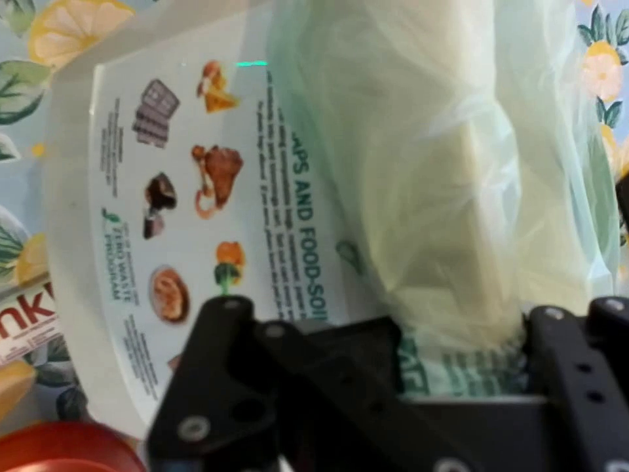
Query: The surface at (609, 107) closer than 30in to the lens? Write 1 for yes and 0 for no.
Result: 1
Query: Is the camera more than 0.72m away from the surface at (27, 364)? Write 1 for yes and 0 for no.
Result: 0
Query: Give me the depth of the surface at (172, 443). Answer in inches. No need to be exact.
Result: Around 3in
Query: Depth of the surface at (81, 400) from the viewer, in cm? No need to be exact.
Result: Around 34cm
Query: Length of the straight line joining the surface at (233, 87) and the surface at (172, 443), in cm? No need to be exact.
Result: Around 11cm
